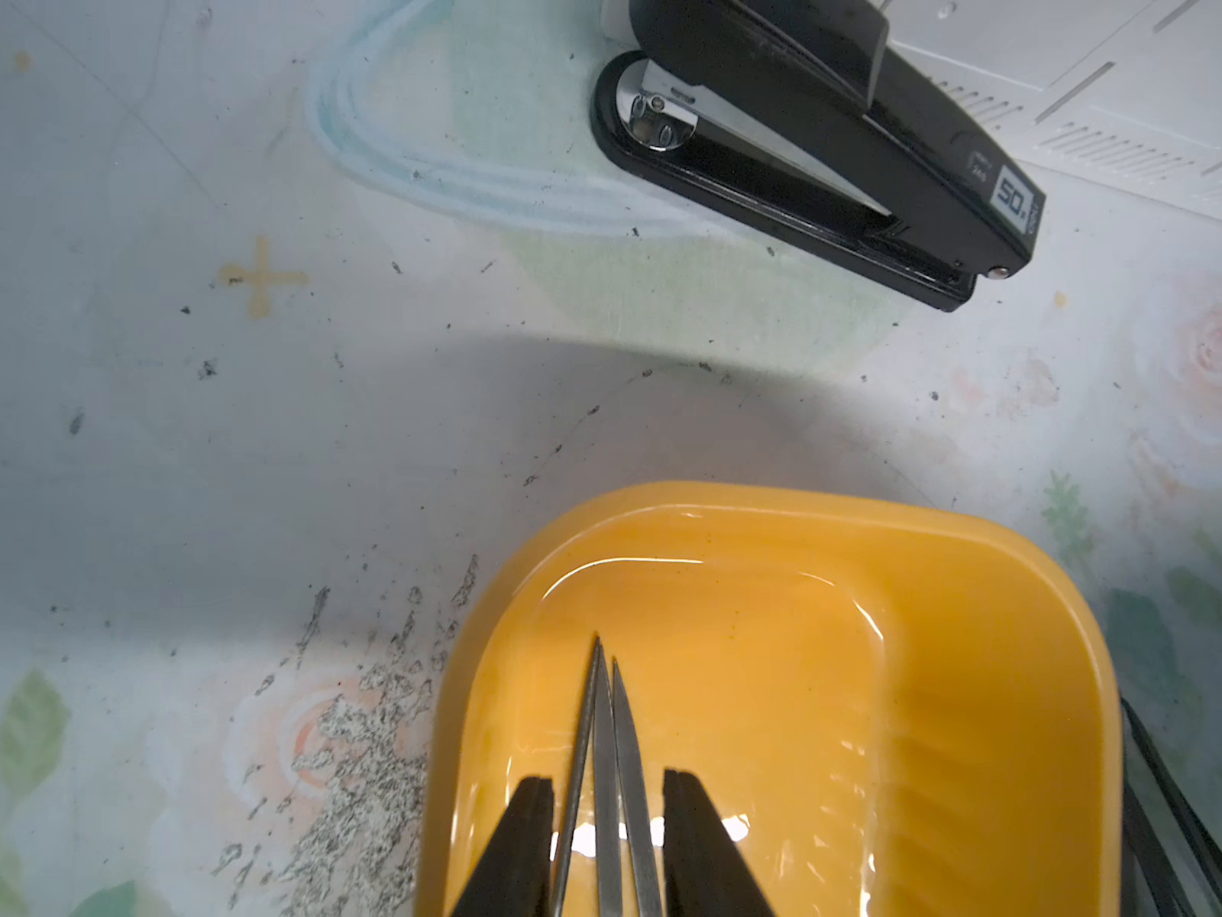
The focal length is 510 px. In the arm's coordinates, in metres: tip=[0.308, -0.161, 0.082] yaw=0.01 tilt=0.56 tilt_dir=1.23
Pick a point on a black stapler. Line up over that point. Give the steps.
Black stapler: pixel (768, 109)
Going straight down, the gripper lands at: (560, 673)
Gap right in the image ≈ 0.053 m
Gap up in the image ≈ 0.151 m
Image right, in the arm's axes = (cos(yaw), sin(yaw)) = (cos(0.01), sin(0.01)) = (1.000, 0.010)
Image up, in the arm's axes = (-sin(yaw), cos(yaw)) = (-0.010, 1.000)
Move = gap right × image right + gap up × image up = 0.053 × (1.000, 0.010) + 0.151 × (-0.010, 1.000) = (0.051, 0.152) m
Goal = tip + move = (0.308, -0.161) + (0.051, 0.152) = (0.359, -0.009) m
Distance to move = √(0.051² + 0.152²) = 0.160 m
Already lined up (within 0.02 m)? 0.160 ≥ 0.02, so no
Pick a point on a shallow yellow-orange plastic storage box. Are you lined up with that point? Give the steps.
Shallow yellow-orange plastic storage box: pixel (860, 654)
Going straight down, the gripper lands at: (560, 673)
Gap right in the image ≈ 0.107 m
Gap up in the image ≈ 0.000 m
Image right, in the arm's axes = (cos(yaw), sin(yaw)) = (cos(0.01), sin(0.01)) = (1.000, 0.010)
Image up, in the arm's axes = (-sin(yaw), cos(yaw)) = (-0.010, 1.000)
Move = gap right × image right + gap up × image up = 0.107 × (1.000, 0.010) + 0.000 × (-0.010, 1.000) = (0.107, 0.001) m
Goal = tip + move = (0.308, -0.161) + (0.107, 0.001) = (0.415, -0.160) m
Distance to move = √(0.107² + 0.001²) = 0.107 m
Lined up (within 0.02 m)? 0.107 ≥ 0.02, so no
